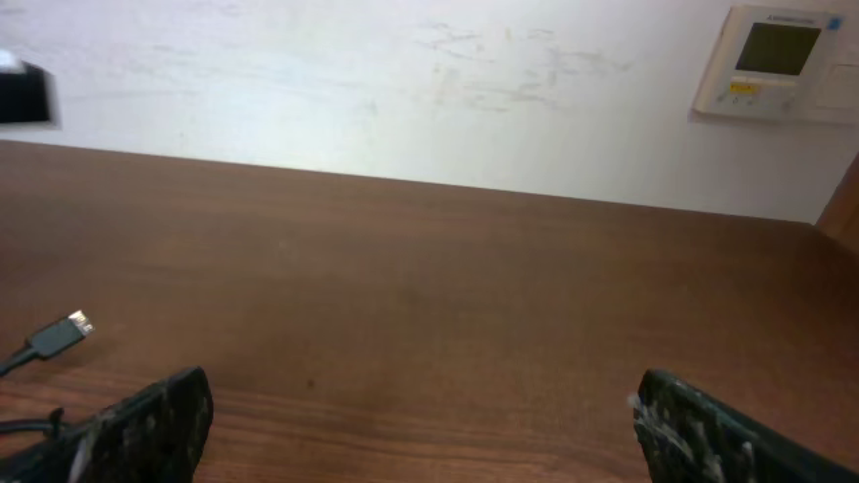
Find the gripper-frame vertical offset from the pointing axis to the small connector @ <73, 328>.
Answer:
Down by 104 mm.
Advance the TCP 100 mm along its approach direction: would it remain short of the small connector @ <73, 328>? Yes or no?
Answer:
Yes.
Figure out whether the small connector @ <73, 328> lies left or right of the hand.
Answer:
Left.
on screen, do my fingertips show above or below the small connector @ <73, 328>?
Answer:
Below.
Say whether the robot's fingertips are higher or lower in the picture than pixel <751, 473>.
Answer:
Higher.
